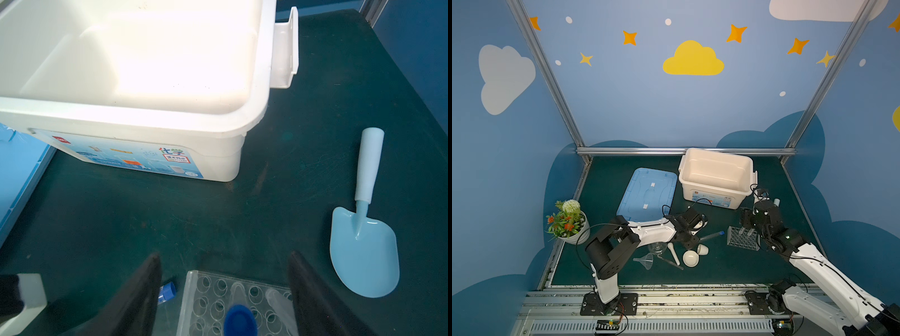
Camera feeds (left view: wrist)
Counting only the direction the gripper points, the light blue toy shovel seen at 363,232 is ahead of the jaw tips by 10.6cm.
To center on the light blue toy shovel seen at 363,232, the arm must translate right.
